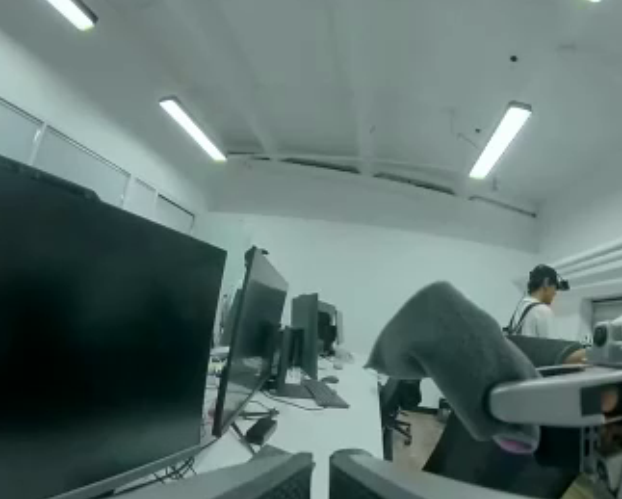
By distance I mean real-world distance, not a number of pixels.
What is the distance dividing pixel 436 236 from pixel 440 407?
250.3 centimetres

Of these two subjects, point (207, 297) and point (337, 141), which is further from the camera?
point (337, 141)

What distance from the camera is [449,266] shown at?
411.9cm

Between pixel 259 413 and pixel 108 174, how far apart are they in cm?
316.4

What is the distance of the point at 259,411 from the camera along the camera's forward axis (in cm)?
86.8

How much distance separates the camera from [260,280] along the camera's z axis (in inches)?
24.90

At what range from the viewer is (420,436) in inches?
99.58

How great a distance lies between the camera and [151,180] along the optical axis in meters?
3.499

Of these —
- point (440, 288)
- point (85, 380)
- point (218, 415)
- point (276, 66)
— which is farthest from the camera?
point (276, 66)

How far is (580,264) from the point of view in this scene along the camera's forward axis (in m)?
2.666

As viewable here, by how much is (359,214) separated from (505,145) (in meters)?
2.426

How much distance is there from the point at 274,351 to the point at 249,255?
28.88 inches

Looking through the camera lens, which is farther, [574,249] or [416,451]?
[574,249]

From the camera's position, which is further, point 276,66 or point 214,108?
point 214,108

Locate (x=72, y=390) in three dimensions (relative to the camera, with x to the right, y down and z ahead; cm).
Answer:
(-24.0, 12.6, 21.9)

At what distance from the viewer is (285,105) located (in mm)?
3651

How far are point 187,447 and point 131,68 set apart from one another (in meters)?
3.915

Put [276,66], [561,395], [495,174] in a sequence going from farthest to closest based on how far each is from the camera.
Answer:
[495,174]
[276,66]
[561,395]

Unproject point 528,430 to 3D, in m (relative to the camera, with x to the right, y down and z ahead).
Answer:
(0.154, 0.119, 0.146)

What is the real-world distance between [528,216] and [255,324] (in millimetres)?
5230

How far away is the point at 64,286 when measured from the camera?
8.94 inches

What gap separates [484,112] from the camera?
2880mm

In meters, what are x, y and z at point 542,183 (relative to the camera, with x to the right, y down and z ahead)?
(3.313, -1.102, 3.628)
